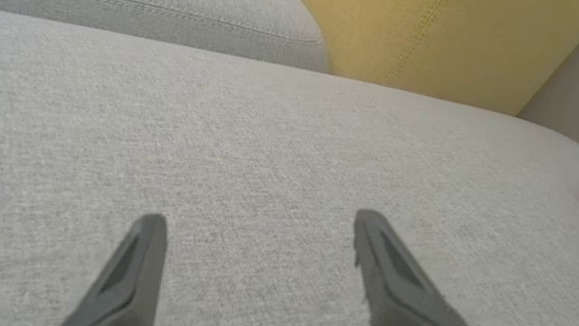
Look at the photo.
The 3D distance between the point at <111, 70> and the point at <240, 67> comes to ten centimetres.
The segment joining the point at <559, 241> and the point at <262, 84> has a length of twenty centimetres.
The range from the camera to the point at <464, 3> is fifty-five centimetres.
